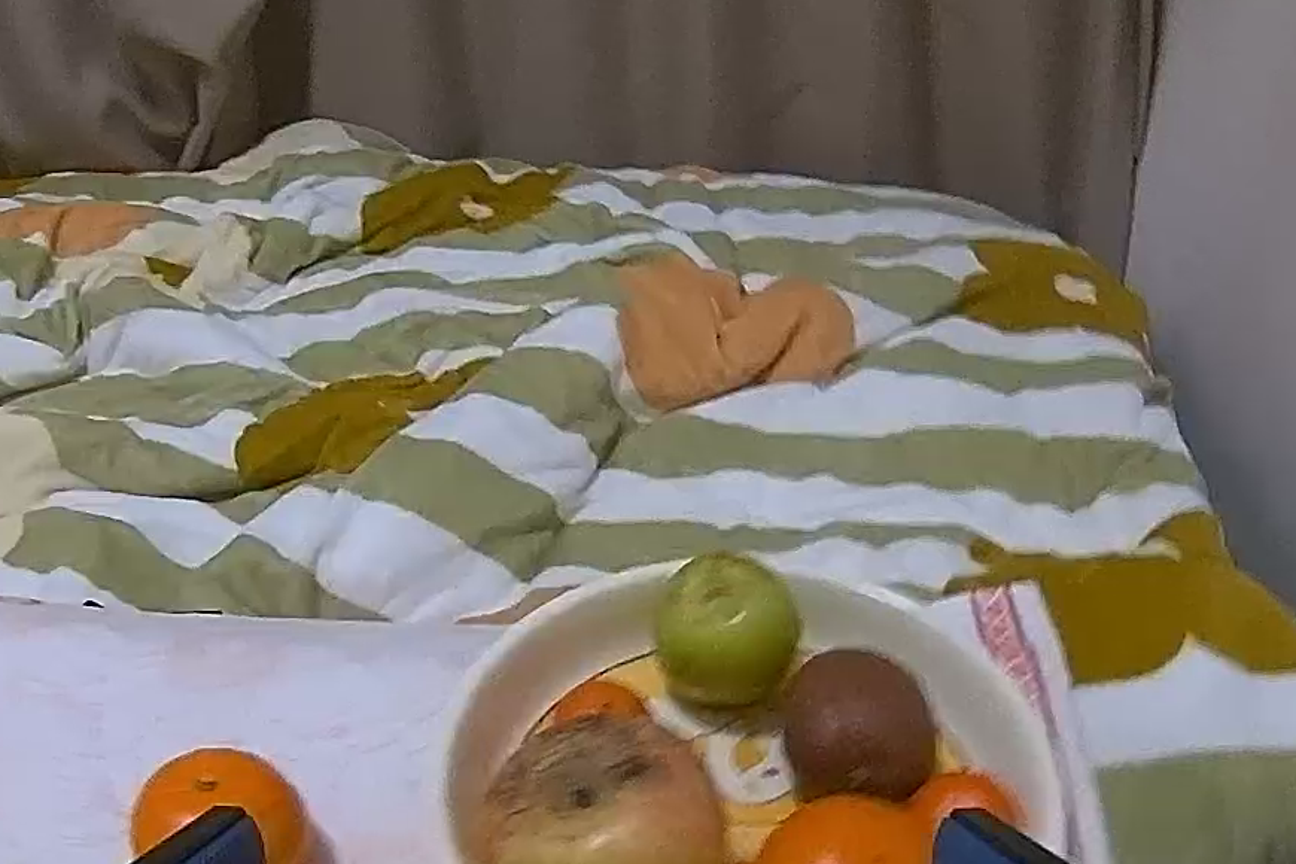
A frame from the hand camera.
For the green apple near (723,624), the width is 5.1 cm.
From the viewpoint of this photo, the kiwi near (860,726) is 33.9 cm away.
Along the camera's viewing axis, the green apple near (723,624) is 37.1 cm out.
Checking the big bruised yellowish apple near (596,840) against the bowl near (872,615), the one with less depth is the big bruised yellowish apple.
